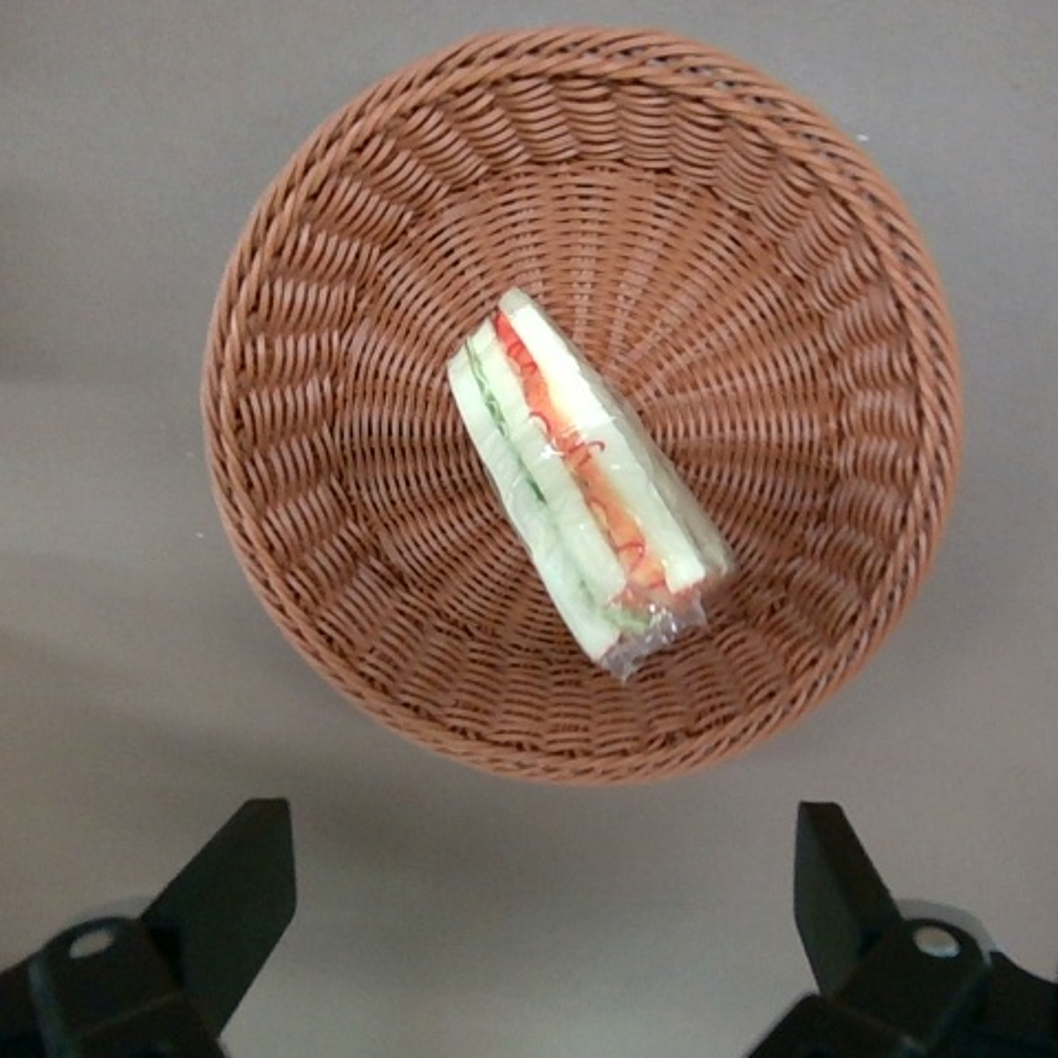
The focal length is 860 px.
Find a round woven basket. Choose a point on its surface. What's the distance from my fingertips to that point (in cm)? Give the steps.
Where the fingertips would meet: at (550, 814), depth ≈ 16.3 cm
Round woven basket: at (344, 265), depth ≈ 34.1 cm
Ahead = object depth - fingertip depth = 34.1 - 16.3 = 17.8 cm
Right of the fingertips ≈ -9.6 cm
Down from the fingertips ≈ -16.2 cm
Total distance = √(ahead² + right² + down²) = √(17.8² + (-9.6)² + (-16.2)²) = 25.9 cm
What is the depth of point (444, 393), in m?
0.361
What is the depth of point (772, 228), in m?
0.337
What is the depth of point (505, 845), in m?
0.444
